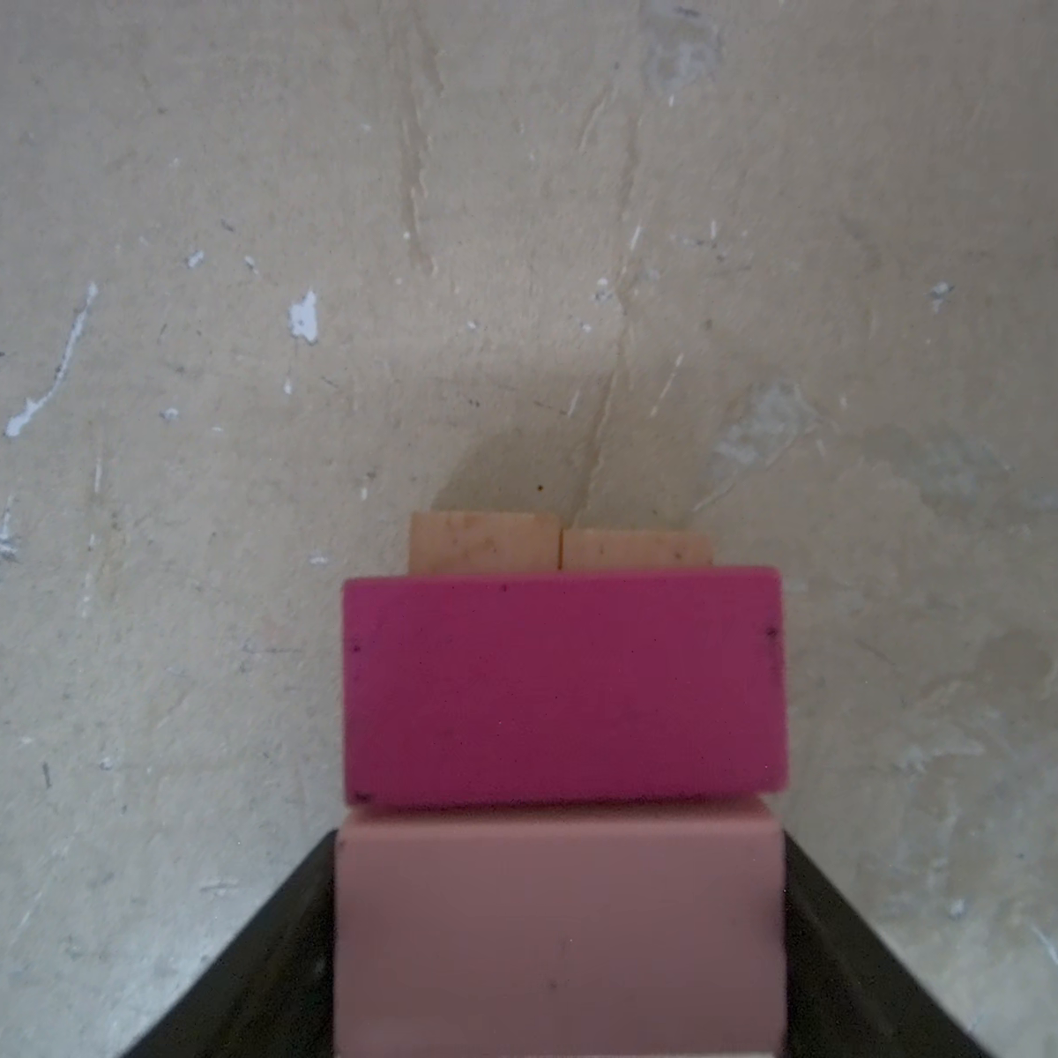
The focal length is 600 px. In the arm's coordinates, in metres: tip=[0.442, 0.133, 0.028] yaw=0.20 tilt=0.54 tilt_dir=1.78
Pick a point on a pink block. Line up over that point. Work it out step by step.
Pink block: at (532, 931)
Going straight down, the gripper lands at: (544, 865)
Offset right in the image ~ -0.002 m
Offset up in the image ~ -0.001 m
Image right, in the arm's axes = (cos(yaw), sin(yaw)) = (cos(0.20), sin(0.20)) = (0.980, 0.199)
Image up, in the arm's axes = (-sin(yaw), cos(yaw)) = (-0.199, 0.980)
Move = offset right * image right + offset up * image up = -0.002 * (0.980, 0.199) + (-0.001) * (-0.199, 0.980) = (-0.002, -0.001) m
New position = tip + move = (0.442, 0.133) + (-0.002, -0.001) = (0.440, 0.132) m
Distance to move = sqrt((-0.002)**2 + (-0.001)**2) = 0.002 m
Lined up before moving (within 0.02 m)? 0.002 < 0.02, so yes
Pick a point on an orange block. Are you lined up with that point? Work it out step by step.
Orange block: at (461, 541)
Going straight down, the gripper lands at: (544, 865)
Offset right in the image ~ -0.014 m
Offset up in the image ~ 0.048 m
Image right, in the arm's axes = (cos(yaw), sin(yaw)) = (cos(0.20), sin(0.20)) = (0.980, 0.199)
Image up, in the arm's axes = (-sin(yaw), cos(yaw)) = (-0.199, 0.980)
Move = offset right * image right + offset up * image up = -0.014 * (0.980, 0.199) + 0.048 * (-0.199, 0.980) = (-0.023, 0.044) m
New position = tip + move = (0.442, 0.133) + (-0.023, 0.044) = (0.419, 0.177) m
Distance to move = sqrt((-0.023)**2 + 0.044**2) = 0.050 m
Lined up (within 0.02 m)? 0.050 >= 0.02, so no
